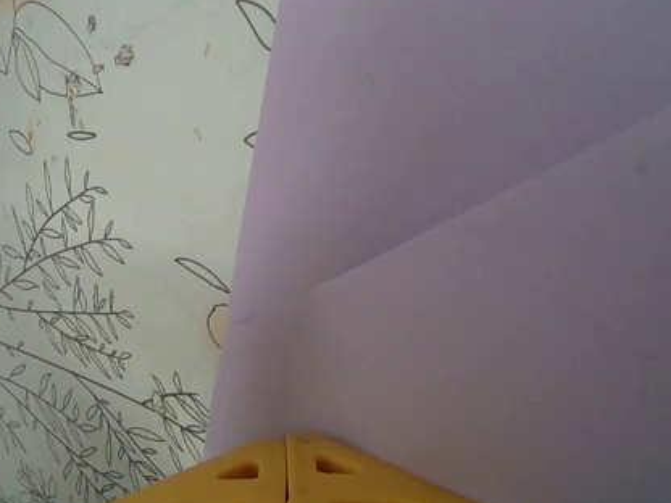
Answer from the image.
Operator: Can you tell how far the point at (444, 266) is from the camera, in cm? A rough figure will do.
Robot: 8 cm
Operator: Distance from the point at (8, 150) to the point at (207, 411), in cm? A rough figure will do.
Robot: 6 cm
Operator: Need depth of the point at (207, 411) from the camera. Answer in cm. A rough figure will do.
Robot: 10 cm
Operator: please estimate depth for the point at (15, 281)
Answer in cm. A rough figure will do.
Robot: 13 cm
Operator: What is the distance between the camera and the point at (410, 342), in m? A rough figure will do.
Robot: 0.08 m
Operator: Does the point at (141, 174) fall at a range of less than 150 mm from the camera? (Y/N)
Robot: Y
